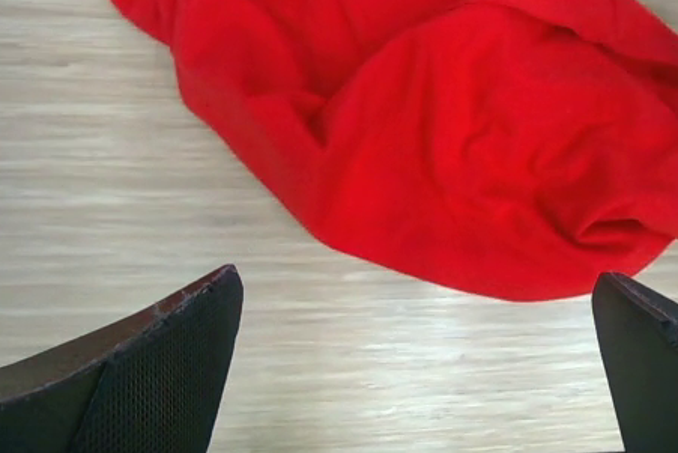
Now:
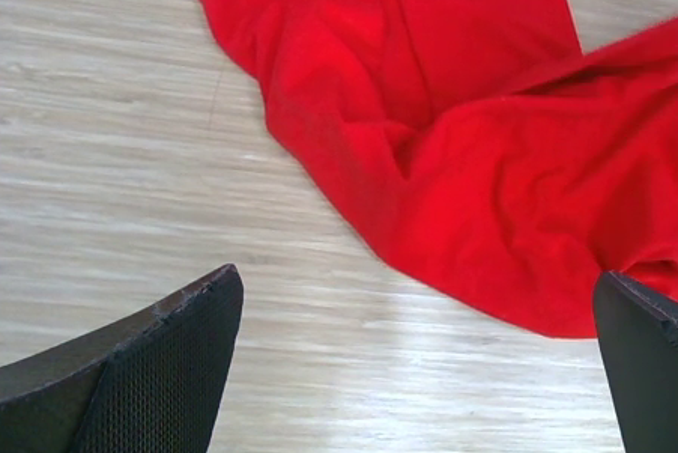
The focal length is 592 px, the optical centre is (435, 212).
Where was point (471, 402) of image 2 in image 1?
[461, 345]
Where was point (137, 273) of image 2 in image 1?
[102, 246]
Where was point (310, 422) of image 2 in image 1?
[298, 378]
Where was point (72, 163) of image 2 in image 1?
[16, 138]
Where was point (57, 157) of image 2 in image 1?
out of view
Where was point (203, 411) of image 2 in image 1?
on the gripper
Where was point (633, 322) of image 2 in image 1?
on the gripper
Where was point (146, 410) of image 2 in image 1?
on the gripper
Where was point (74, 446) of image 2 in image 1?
on the gripper
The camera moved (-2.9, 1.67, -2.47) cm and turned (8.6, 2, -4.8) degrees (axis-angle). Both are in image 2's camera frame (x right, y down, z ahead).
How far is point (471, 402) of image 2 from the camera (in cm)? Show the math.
Same point in image 1: (461, 345)
Lens distortion: small
With the camera's turn undone = (461, 345) rotated by (-8.6, -2, 4.8) degrees = (425, 443)
Shift in x = 425 − 471 = -46 px
Pixels from centre = 425 − 435 = -10 px
Depth = (focal length × move right − pixels from centre × move ahead) ÷ shift = (592 × (-2.9) − (-10) × (-2.47)) ÷ (-46) = (-1716.8 − 24.7) ÷ (-46) = -1741.5 ÷ (-46) = 37.9 cm
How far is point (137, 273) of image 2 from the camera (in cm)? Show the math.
Same point in image 1: (102, 246)
Lens distortion: small
With the camera's turn undone = (102, 246) rotated by (-8.6, -2, 4.8) degrees = (63, 308)
Shift in x = 63 − 137 = -74 px
Pixels from centre = 63 − 435 = -372 px
Depth = (focal length × move right − pixels from centre × move ahead) ÷ shift = (592 × (-2.9) − (-372) × (-2.47)) ÷ (-74) = (-1716.8 − 918.84) ÷ (-74) = -2635.64 ÷ (-74) = 35.6 cm
